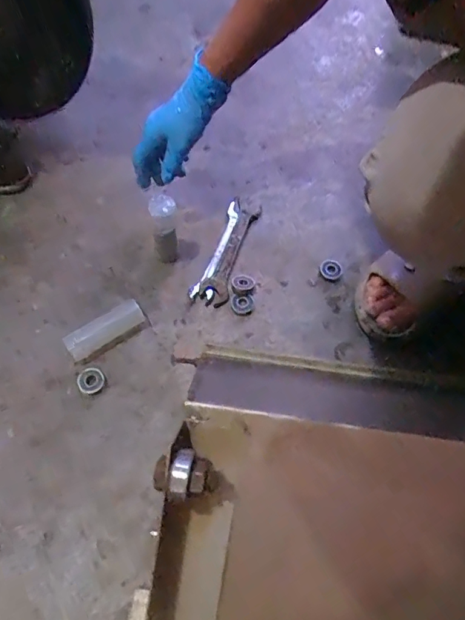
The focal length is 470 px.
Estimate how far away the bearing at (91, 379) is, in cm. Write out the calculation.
Edges: (76, 381), (106, 381)
Actual span parallel to the image plane ≈ 3.7 cm
Span in the image = 106 - 76 = 30 px
Distance from the camera = focal length × actual span / span in the image = 470 × 3.7 / 30 = 58.0 cm
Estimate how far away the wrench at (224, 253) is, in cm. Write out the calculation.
Edges: (237, 198), (191, 302)
Actual span parallel to the image plane ≈ 16.2 cm
Span in the image = √((237 - 191)² + (302 - 198)²) = 114 px
Distance from the camera = focal length × actual span / span in the image = 470 × 16.2 / 114 = 66.8 cm
